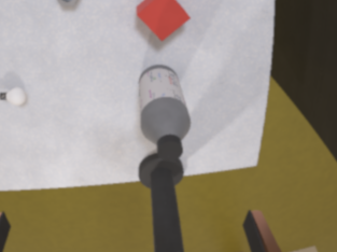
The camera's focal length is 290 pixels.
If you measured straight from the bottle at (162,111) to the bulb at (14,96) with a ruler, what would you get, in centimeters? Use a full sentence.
The distance of the bottle at (162,111) from the bulb at (14,96) is about 25.1 centimeters.
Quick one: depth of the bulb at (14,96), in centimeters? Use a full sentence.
In this image, the depth of the bulb at (14,96) is roughly 42.1 centimeters.
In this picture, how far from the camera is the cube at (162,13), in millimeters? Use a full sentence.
The cube at (162,13) appears at a camera distance of 355 millimeters.
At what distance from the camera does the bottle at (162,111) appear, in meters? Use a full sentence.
From the viewpoint of this photo, the bottle at (162,111) is 0.352 meters away.
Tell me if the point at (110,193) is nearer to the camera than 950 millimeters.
No
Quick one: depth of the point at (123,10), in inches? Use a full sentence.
From the viewpoint of this photo, the point at (123,10) is 15.5 inches away.
